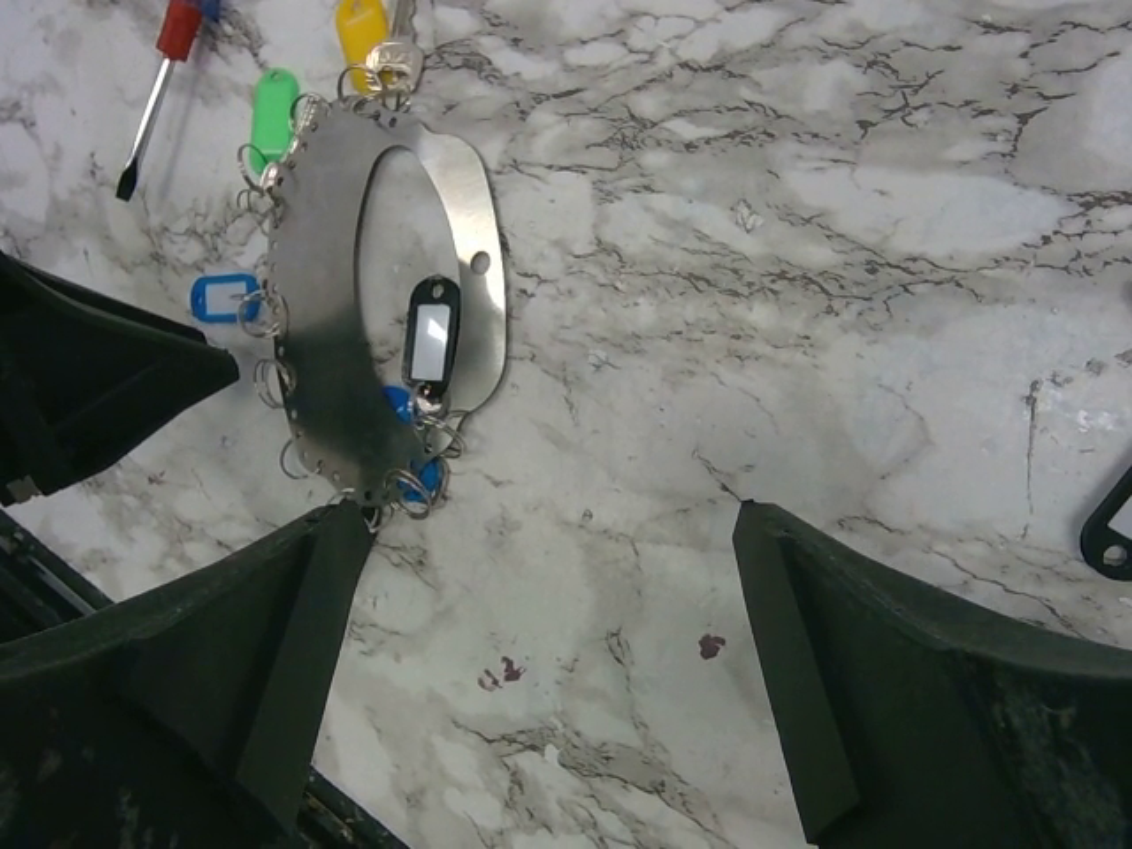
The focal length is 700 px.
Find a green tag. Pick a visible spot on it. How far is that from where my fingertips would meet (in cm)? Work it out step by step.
Where the fingertips would meet: at (544, 520), depth ≈ 14.9 cm
Green tag: at (276, 89), depth ≈ 31.5 cm
Ahead = object depth - fingertip depth = 31.5 - 14.9 = 16.6 cm
Right of the fingertips ≈ -12.9 cm
Down from the fingertips ≈ -17.6 cm
Total distance = √(ahead² + right² + down²) = √(16.6² + (-12.9)² + (-17.6)²) = 27.4 cm
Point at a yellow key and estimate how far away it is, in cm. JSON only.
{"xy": [363, 27], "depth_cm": 29.2}
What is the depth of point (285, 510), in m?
0.31
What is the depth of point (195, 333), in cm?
30.7
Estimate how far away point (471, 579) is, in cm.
27.0
